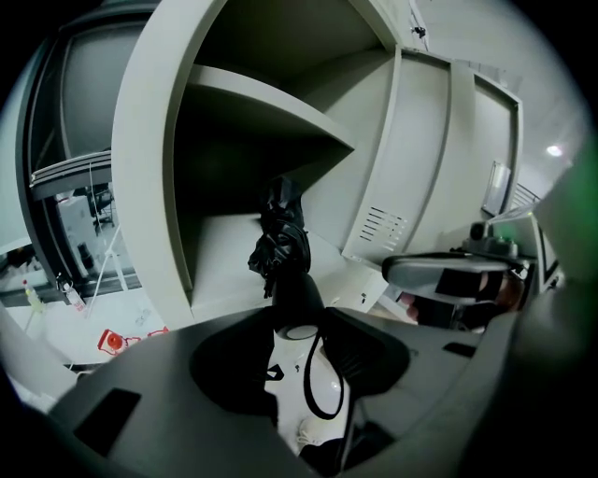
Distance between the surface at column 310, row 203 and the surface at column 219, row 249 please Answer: approx. 9.0 inches
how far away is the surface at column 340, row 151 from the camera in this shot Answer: approx. 9.9 inches
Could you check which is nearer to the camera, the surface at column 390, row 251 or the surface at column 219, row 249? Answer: the surface at column 219, row 249
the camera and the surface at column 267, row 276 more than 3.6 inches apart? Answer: yes
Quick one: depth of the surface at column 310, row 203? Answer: approx. 13.1 inches
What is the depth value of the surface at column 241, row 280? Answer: approx. 6.1 inches
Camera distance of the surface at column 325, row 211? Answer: approx. 12.0 inches
